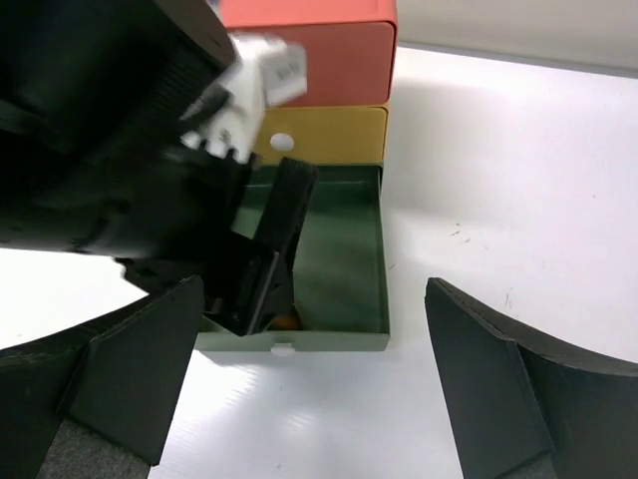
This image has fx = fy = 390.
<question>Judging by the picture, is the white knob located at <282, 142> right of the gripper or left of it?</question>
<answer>left</answer>
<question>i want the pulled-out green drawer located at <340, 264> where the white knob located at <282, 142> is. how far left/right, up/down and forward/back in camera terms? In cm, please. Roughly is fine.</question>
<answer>5 to the left / 11 up / 6 back</answer>
